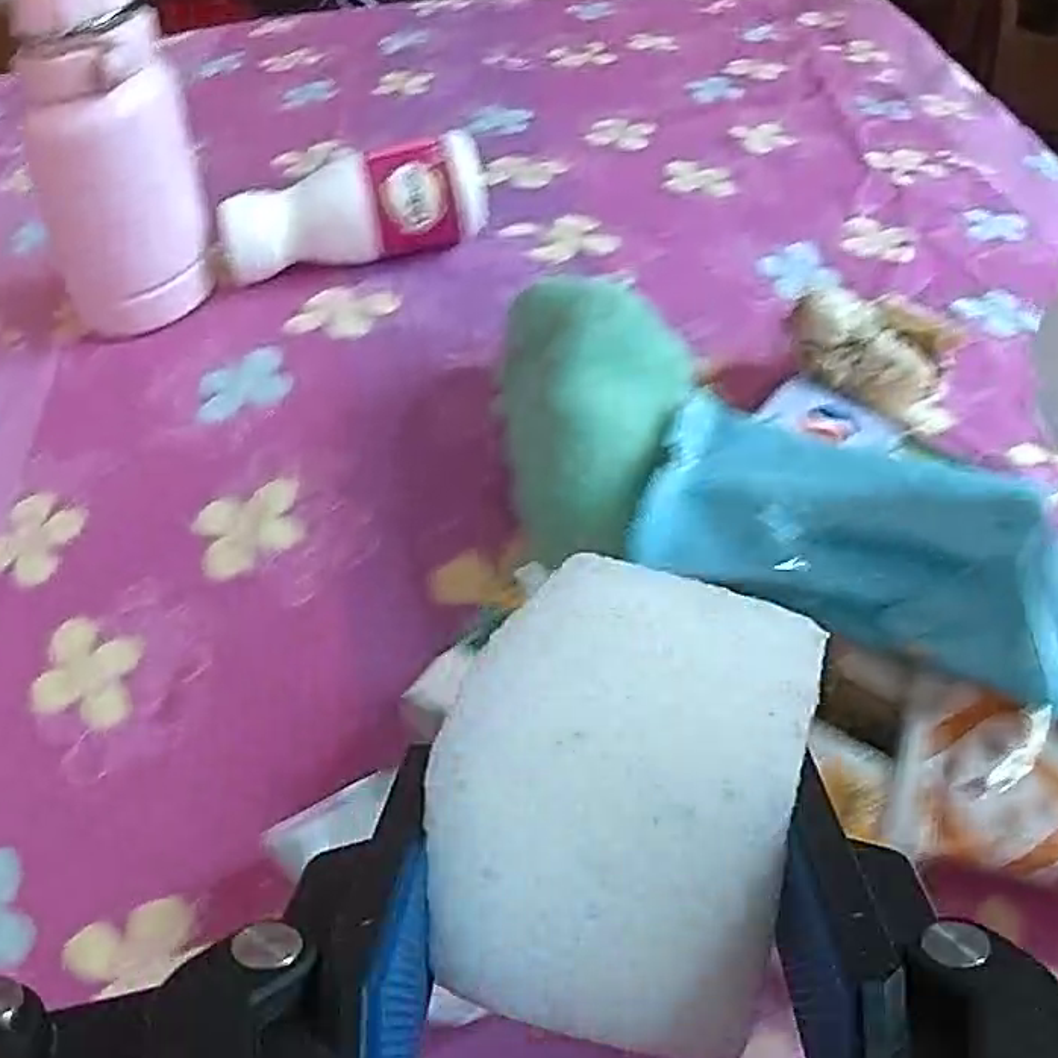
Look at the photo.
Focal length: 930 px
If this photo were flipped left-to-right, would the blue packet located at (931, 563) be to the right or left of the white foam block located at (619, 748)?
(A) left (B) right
A

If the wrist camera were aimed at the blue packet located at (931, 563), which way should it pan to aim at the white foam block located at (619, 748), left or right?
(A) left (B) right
A

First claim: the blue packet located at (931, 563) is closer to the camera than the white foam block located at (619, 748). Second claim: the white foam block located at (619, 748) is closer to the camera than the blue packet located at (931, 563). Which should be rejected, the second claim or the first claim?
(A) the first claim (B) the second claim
A

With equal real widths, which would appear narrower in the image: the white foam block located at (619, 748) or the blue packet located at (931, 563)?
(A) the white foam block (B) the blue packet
B

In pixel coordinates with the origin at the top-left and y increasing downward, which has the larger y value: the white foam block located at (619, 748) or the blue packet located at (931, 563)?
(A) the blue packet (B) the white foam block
B

